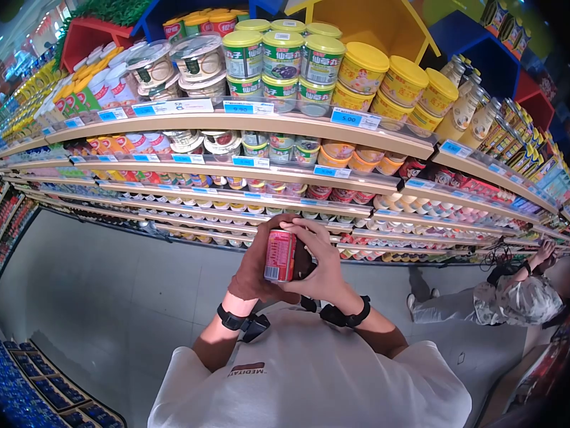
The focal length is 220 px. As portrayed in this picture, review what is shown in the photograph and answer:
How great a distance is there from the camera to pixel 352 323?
0.39m

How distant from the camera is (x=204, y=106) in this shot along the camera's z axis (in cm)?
36.3

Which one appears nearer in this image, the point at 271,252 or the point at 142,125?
the point at 271,252

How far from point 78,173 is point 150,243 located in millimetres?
1044

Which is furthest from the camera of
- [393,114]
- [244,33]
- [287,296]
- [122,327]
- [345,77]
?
[122,327]

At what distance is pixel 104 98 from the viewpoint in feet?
1.01

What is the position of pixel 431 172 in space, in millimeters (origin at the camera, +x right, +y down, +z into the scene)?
(445, -124, 545)

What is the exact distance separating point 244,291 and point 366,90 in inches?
16.45

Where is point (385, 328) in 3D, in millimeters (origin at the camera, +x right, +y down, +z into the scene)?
(222, 247, 393)

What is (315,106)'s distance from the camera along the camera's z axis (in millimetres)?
362

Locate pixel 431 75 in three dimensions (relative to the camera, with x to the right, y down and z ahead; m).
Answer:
(0.283, -0.257, 0.280)

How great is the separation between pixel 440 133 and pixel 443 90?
11.4cm

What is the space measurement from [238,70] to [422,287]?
6.368 feet

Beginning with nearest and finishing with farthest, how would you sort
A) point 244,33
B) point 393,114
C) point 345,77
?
point 244,33, point 345,77, point 393,114

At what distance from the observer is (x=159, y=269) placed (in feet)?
4.93

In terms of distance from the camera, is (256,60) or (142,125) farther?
(142,125)

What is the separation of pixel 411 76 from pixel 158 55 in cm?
45.2

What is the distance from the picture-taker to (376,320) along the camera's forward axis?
0.39 metres

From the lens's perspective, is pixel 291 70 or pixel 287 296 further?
pixel 287 296

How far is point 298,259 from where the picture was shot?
374 millimetres

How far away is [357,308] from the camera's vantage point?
1.264 feet

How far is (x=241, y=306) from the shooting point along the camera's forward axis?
0.39 metres

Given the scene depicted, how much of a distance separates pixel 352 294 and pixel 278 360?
0.647 feet
